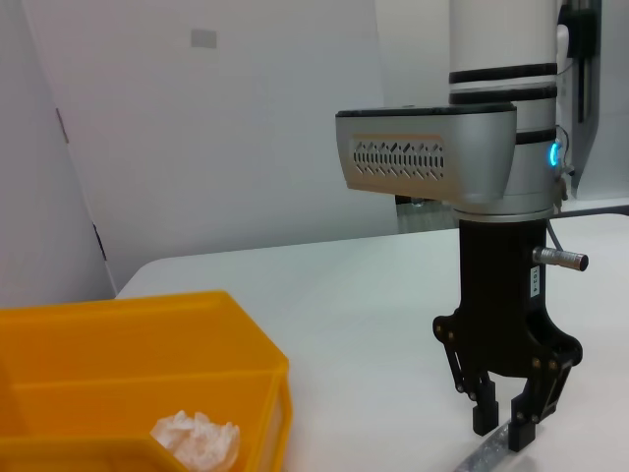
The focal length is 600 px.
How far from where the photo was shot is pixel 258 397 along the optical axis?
1.350ft

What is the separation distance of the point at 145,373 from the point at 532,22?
1.069 ft

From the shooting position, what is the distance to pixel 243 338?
1.320 feet

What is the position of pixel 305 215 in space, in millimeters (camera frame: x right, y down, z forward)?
(-4, -29, 776)

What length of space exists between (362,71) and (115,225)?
375 mm

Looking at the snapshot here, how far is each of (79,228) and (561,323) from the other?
22.25 inches

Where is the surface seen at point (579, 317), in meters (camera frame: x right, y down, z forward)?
(0.231, 0.067, 0.515)

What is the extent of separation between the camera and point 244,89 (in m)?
0.711

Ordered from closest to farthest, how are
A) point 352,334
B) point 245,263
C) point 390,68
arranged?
1. point 352,334
2. point 245,263
3. point 390,68

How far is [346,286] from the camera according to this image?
0.631m

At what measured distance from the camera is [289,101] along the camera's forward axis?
71.5 centimetres

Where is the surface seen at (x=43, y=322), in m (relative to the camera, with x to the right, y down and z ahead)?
(-0.183, 0.058, 0.418)

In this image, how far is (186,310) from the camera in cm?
39.9

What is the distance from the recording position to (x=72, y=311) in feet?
1.359

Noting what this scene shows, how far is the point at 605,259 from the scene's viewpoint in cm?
59.5

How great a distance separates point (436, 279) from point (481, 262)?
1.012 feet

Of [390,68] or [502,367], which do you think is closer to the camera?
[502,367]

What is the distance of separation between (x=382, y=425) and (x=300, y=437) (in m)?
0.060

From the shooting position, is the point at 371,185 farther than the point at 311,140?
No

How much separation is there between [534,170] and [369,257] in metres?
0.413

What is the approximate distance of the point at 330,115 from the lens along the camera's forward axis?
0.720 m

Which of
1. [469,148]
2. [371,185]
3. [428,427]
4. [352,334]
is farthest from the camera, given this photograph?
[352,334]
